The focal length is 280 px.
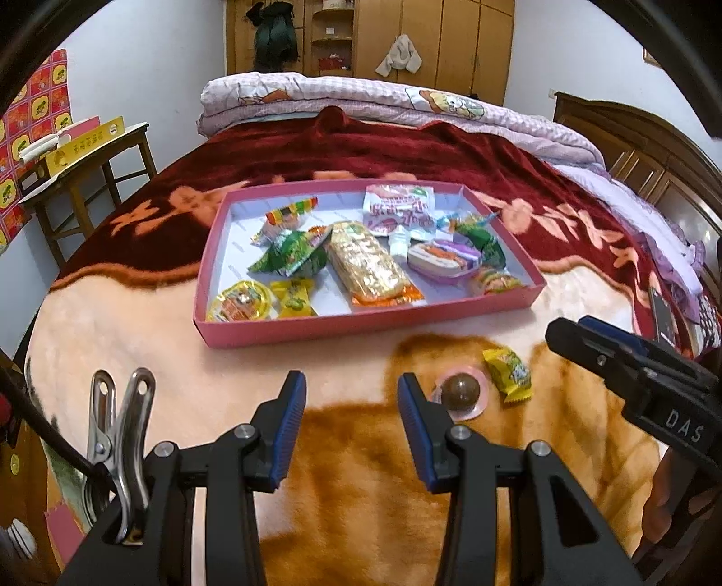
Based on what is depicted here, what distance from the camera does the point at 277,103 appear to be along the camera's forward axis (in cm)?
77.9

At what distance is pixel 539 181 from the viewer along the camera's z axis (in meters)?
0.478

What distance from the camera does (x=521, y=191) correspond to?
1.452ft

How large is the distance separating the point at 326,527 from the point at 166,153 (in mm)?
2384

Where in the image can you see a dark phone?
[664, 313]

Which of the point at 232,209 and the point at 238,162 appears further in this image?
the point at 238,162

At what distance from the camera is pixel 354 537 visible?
109 millimetres

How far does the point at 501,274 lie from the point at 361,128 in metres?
0.667

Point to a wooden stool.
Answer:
(90, 176)

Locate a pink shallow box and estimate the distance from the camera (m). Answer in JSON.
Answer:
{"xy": [361, 322], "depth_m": 0.176}

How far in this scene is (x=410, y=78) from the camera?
75.87 inches

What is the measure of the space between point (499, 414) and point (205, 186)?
0.439 m

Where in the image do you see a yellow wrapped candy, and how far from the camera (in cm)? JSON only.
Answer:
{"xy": [508, 375], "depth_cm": 16.1}

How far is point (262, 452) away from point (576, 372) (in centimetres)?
25.0

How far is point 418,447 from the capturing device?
0.080 m

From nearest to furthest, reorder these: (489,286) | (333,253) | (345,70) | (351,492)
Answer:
(351,492) < (489,286) < (333,253) < (345,70)

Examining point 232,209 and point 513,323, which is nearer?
point 513,323

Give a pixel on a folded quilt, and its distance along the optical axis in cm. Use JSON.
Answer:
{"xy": [361, 94], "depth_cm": 77.3}

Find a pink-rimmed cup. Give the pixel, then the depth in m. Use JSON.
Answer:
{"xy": [460, 393], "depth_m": 0.155}

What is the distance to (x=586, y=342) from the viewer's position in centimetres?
9.4

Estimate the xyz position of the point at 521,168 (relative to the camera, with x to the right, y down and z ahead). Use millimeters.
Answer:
(425, -346, 521)

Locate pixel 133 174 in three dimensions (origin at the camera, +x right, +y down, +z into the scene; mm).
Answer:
(-1137, -707, 994)

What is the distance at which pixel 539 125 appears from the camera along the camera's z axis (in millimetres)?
826
